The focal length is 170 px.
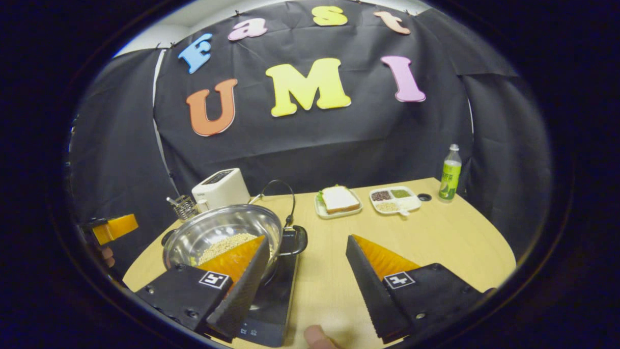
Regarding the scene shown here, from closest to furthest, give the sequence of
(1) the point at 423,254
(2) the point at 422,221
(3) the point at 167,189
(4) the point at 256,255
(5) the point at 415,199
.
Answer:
(4) the point at 256,255, (1) the point at 423,254, (2) the point at 422,221, (5) the point at 415,199, (3) the point at 167,189

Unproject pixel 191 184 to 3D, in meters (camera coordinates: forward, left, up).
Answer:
(0.794, 0.706, -0.067)

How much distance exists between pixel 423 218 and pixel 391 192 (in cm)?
18.5

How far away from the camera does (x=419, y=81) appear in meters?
0.56

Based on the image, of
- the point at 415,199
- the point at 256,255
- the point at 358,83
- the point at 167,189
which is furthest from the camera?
the point at 167,189

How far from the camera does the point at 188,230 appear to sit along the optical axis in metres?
0.28

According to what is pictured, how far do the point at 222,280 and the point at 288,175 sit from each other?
2.448 feet

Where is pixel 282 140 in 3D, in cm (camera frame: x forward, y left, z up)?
(75.5, 13.1, 18.0)

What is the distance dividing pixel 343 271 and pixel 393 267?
0.27 meters

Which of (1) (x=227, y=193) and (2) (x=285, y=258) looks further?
(1) (x=227, y=193)

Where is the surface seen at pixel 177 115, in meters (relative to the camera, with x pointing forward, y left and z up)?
(0.647, 0.750, 0.383)

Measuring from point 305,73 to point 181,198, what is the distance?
2.805 feet

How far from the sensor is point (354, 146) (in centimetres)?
73.5

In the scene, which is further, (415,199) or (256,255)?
(415,199)

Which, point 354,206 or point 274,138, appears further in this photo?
point 274,138

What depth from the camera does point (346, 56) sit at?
23.52 inches

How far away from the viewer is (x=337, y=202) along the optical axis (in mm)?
520

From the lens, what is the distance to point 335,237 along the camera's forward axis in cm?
40.8

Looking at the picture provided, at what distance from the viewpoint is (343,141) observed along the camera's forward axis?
733 millimetres

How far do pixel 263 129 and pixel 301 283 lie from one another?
71.7cm

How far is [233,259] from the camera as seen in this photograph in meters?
0.10

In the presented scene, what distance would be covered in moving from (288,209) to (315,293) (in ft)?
1.23

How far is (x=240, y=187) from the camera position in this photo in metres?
0.61
